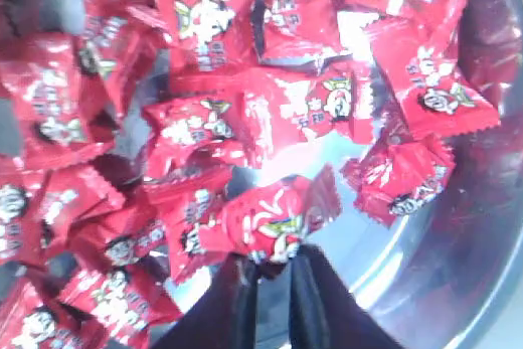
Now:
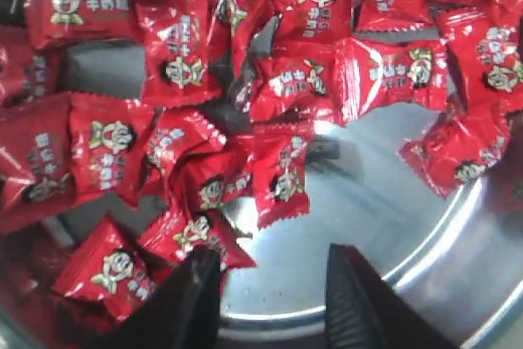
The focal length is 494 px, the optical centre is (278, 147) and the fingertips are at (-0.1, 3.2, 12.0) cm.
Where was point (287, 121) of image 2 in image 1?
[191, 170]
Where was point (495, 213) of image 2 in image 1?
[443, 243]
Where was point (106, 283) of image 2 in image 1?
[27, 345]
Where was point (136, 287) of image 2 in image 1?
[60, 345]
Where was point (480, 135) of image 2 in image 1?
[416, 167]
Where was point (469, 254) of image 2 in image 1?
[412, 291]
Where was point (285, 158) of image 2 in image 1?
[192, 213]
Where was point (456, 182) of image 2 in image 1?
[394, 215]
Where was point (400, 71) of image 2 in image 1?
[315, 106]
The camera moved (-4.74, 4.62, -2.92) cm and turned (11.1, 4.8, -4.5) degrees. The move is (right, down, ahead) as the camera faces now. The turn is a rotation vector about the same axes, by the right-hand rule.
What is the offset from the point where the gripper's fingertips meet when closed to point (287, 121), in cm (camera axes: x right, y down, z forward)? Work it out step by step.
Same point in image 1: (191, 170)
Lens distortion: small
Corrected for the turn = (191, 170) rotated by (-11.1, -4.8, 4.5) degrees = (139, 260)
Parallax in x = 139 - 287 = -148 px
Pixels from centre = 139 - 278 = -139 px
Depth = (focal length * move right - pixels from centre * move ahead) / parallax = (494 * (-4.74) - (-139) * (-2.92)) / (-148) = (-2341.56 - 405.88) / (-148) = -2747.44 / (-148) = 18.6 cm
Right of the camera = (x - centre x) * depth / focal length = (287 - 278) * 18.6 / 494 = 0.3 cm
Down from the camera = (y - centre y) * depth / focal length = (121 - 147) * 18.6 / 494 = -1.0 cm
Offset = (right, down, depth) - fingertips = (0.3, -1.0, 18.6) - (-0.1, 3.2, 12.0) = (0.4, -4.2, 6.6) cm
Is that point where the fingertips would close? no
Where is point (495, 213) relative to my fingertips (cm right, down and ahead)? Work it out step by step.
Same point in image 1: (443, 243)
Lens distortion: small
Corrected for the turn = (443, 243) rotated by (-11.1, -4.8, 4.5) degrees = (395, 356)
Parallax in y = 356 - 213 = 143 px
Pixels from centre = 356 - 147 = 209 px
Depth = (focal length * move down - pixels from centre * move ahead) / parallax = (494 * 4.62 - 209 * (-2.92)) / 143 = (2282.28 - (-610.28)) / 143 = 2892.56 / 143 = 20.2 cm
Right of the camera = (x - centre x) * depth / focal length = (495 - 278) * 20.2 / 494 = 8.9 cm
Down from the camera = (y - centre y) * depth / focal length = (213 - 147) * 20.2 / 494 = 2.7 cm
Offset = (right, down, depth) - fingertips = (8.9, 2.7, 20.2) - (-0.1, 3.2, 12.0) = (9.0, -0.5, 8.2) cm
Is that point where the fingertips would close? no
